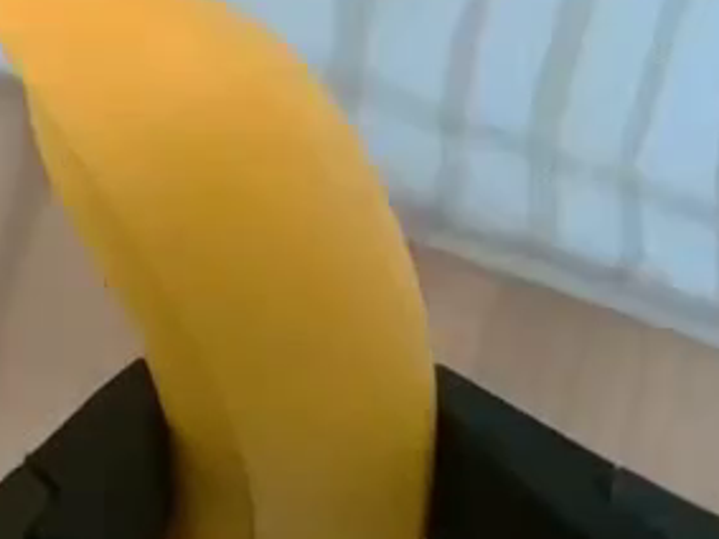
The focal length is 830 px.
Input: Could you work out the distance between the yellow banana located at 227,283 and point 560,69 in centimeters?
Output: 8.5 centimeters
Input: I need to know which of point 560,69 and the yellow banana located at 227,283 is farther from the camera.
Output: point 560,69
Input: For this photo, is point 661,146 or point 349,39 closer to the camera?
Output: point 349,39
Input: Between point 461,237 and point 384,352, which is further from where the shot was taken?
Output: point 461,237
Input: Tell me which of point 69,489 and point 64,359 is more distant from the lens.
Output: point 64,359
